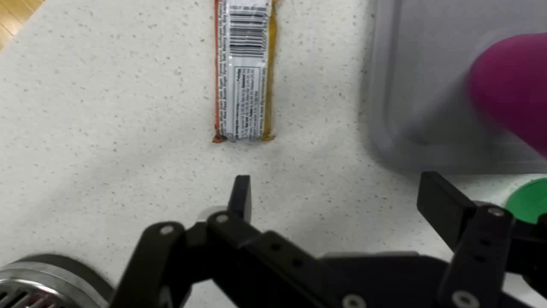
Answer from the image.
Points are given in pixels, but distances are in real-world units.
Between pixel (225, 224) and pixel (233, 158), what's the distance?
6.5 inches

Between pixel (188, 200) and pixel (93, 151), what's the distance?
3.6 inches

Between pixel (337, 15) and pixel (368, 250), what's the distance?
8.5 inches

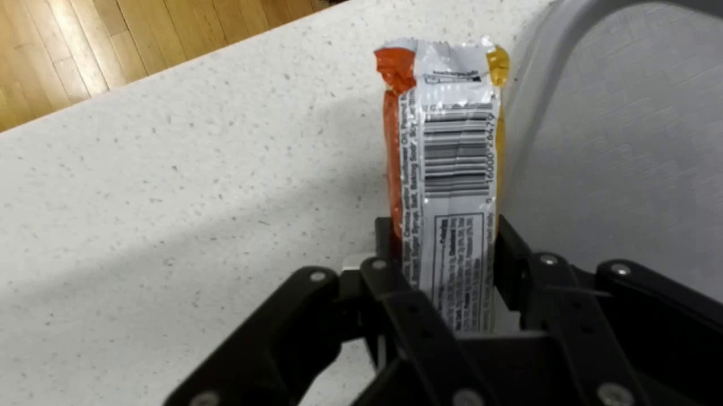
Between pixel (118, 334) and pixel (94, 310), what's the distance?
0.8 inches

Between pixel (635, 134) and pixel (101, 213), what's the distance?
11.0 inches

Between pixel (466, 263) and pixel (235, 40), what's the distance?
41.7 inches

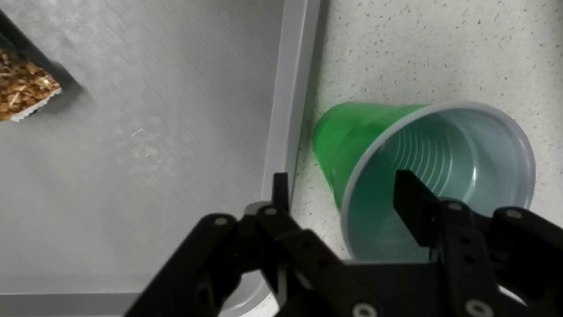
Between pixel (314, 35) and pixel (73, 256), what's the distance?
9.3 inches

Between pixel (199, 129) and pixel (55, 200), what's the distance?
4.4 inches

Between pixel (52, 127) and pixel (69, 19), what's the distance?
2.8 inches

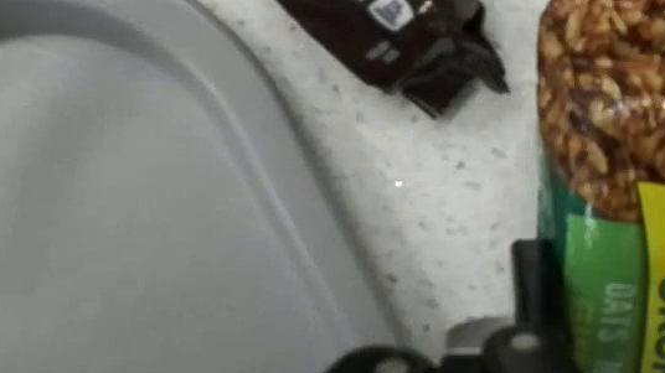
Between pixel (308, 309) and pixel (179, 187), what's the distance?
1.6 inches

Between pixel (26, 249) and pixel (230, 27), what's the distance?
3.0 inches

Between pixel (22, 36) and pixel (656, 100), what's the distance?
5.5 inches

